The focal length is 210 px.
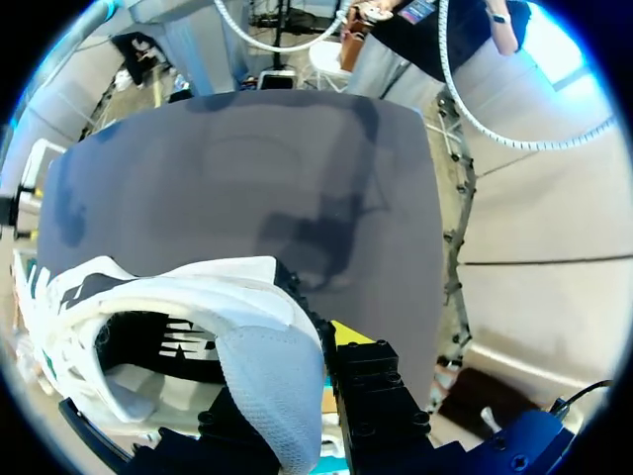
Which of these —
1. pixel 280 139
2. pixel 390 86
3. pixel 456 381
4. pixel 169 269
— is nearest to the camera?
pixel 169 269

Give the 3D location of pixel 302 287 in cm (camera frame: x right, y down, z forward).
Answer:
(-2.6, 9.1, 41.7)

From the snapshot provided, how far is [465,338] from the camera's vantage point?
123.0 centimetres

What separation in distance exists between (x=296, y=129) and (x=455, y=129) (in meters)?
1.87

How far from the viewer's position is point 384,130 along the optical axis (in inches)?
18.86

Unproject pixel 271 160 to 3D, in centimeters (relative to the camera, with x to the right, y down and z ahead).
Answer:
(-9.6, -18.0, 43.1)

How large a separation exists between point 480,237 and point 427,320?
1.04 metres

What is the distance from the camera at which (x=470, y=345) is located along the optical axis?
117.0cm

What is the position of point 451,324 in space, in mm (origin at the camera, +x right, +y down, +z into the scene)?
(1071, 641, 1296)

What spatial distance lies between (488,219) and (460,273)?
430 millimetres

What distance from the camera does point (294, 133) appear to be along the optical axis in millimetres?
443

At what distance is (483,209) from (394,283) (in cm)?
129.5

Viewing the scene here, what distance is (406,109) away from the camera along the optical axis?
502 mm

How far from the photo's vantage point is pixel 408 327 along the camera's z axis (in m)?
0.44

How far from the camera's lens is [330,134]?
1.495 ft

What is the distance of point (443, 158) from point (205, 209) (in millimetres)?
1755

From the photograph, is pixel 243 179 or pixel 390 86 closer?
pixel 243 179

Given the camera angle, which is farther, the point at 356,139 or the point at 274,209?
the point at 356,139

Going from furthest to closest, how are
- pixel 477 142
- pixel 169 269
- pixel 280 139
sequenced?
1. pixel 477 142
2. pixel 280 139
3. pixel 169 269

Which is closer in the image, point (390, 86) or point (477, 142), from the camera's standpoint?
point (390, 86)

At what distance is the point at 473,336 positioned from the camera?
3.764 feet

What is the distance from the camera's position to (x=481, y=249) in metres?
1.02

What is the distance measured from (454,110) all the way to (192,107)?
7.232 feet
